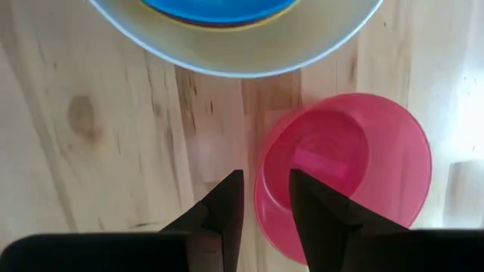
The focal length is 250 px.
### Quick one: is the red-pink bowl seen at (344, 170) leftward of the tool tip? Write 1 for yes and 0 for no.
0

### How much farther forward along the approach axis is the red-pink bowl seen at (344, 170) than the fingertips? Round it.
~7 cm.

